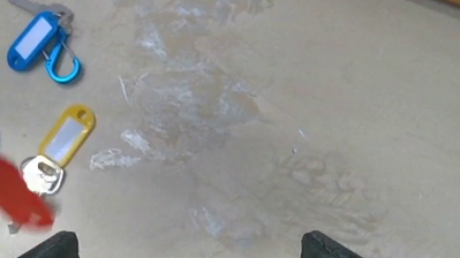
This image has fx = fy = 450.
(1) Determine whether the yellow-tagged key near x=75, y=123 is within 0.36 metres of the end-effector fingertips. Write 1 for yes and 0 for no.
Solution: 1
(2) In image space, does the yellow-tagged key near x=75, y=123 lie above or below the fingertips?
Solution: above
